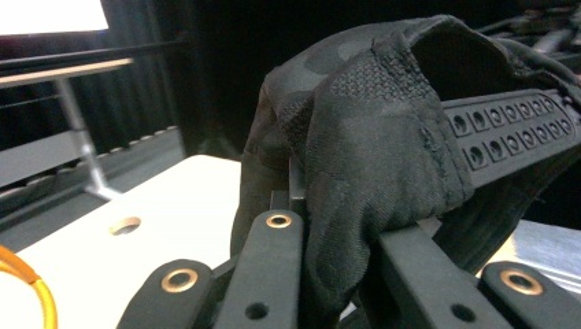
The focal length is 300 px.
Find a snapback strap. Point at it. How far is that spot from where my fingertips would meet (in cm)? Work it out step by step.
Where the fingertips would meet: pixel (315, 184), depth ≈ 11.4 cm
Snapback strap: pixel (511, 135), depth ≈ 9.2 cm
Forward = object depth - fingertip depth = 9.2 - 11.4 = -2.2 cm
Right of the fingertips ≈ 6.0 cm
Down from the fingertips ≈ -1.7 cm
Distance = √(forward² + right² + down²) = √((-2.2)² + 6.0² + (-1.7)²) = 6.6 cm
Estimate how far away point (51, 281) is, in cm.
36.3
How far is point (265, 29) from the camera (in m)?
1.29
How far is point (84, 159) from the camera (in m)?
1.62
